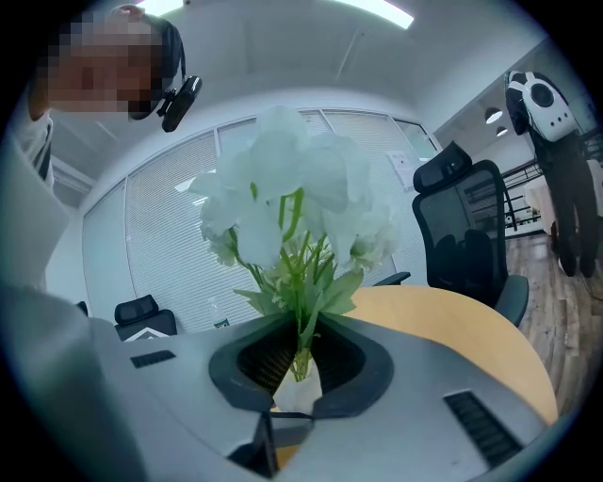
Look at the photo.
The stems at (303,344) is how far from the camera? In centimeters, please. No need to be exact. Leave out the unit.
10
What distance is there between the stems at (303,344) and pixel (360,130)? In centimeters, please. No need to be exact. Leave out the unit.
192
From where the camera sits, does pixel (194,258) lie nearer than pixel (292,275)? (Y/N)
N
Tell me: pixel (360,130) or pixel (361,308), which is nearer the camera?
pixel (361,308)
